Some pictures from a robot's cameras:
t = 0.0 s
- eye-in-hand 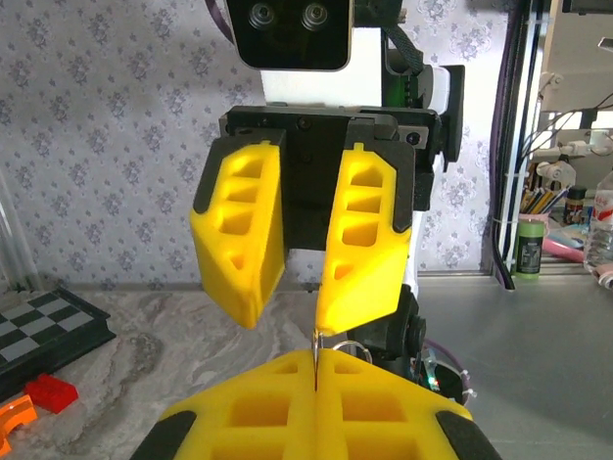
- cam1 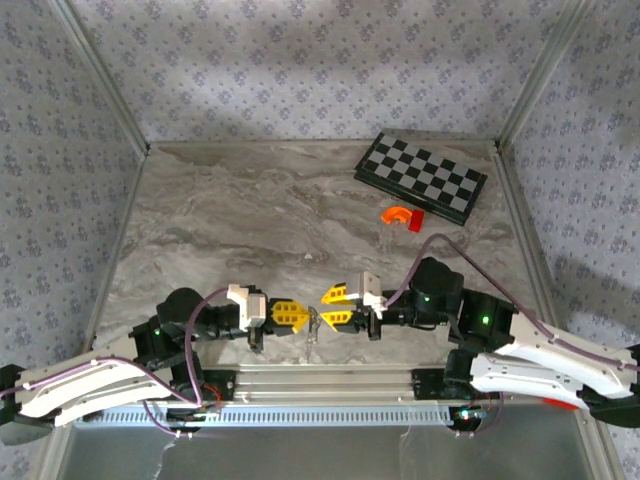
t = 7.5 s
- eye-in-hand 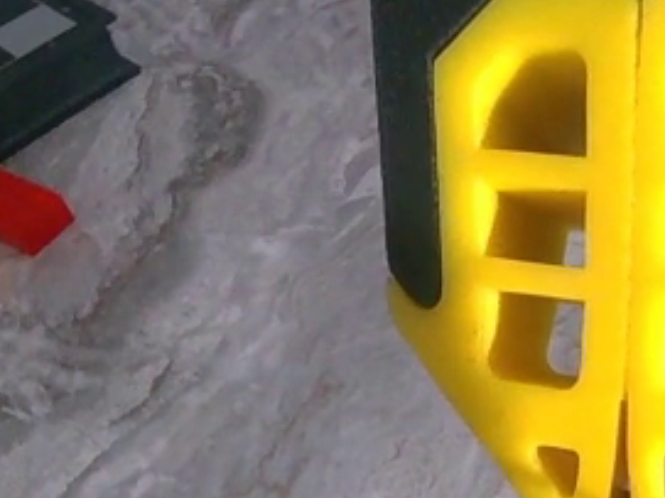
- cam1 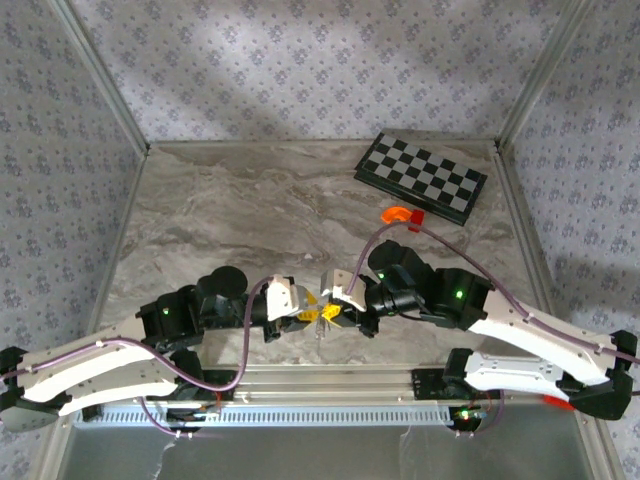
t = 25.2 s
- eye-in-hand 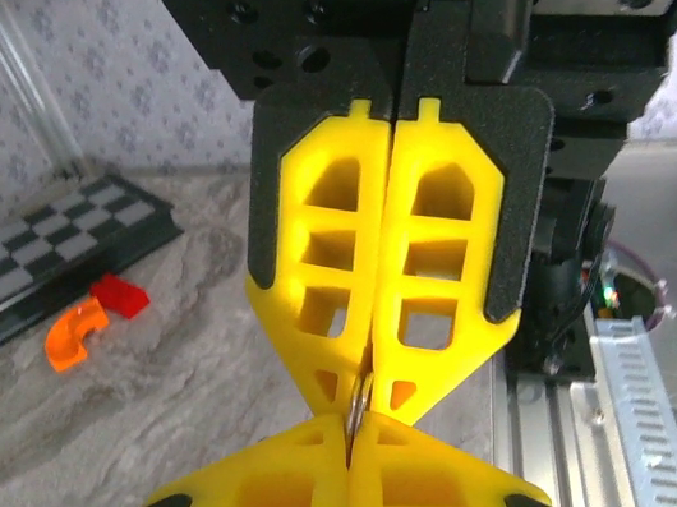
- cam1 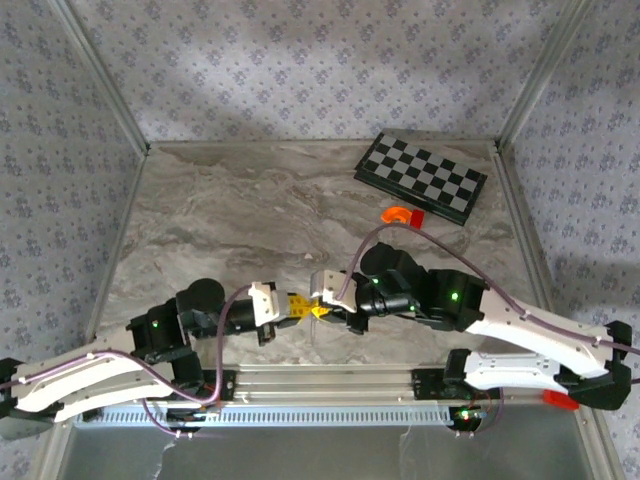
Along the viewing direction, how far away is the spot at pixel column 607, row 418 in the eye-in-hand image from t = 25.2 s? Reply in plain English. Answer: Somewhere near 14.7 in.
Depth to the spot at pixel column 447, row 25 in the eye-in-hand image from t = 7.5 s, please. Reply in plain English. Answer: It's about 3.6 in away.
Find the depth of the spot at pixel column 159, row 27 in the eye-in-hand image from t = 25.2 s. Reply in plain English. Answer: The camera is 28.6 in from the spot at pixel column 159, row 27 in the eye-in-hand image from t = 25.2 s.
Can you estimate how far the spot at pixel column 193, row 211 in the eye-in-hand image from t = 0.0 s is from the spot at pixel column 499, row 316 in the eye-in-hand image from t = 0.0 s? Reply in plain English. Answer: I get 24.9 in.
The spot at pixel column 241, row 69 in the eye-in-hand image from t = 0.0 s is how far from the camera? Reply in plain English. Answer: Approximately 26.6 in.
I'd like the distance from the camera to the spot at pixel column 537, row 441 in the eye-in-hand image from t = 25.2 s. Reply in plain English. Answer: It's about 14.5 in away.
